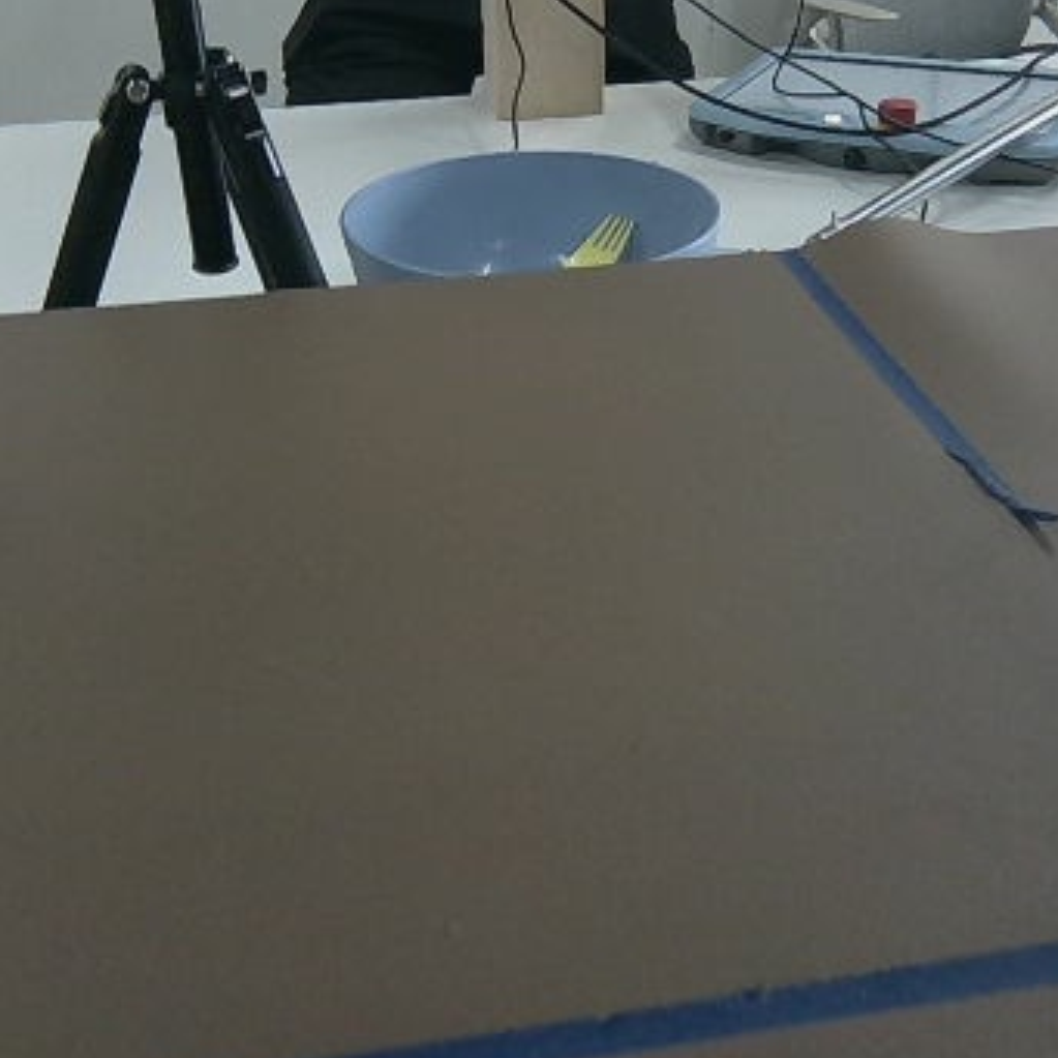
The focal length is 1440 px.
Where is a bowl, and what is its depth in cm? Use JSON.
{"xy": [497, 212], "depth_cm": 78.4}
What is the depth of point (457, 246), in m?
0.788
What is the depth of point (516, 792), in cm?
42.1
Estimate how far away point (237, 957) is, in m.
0.399
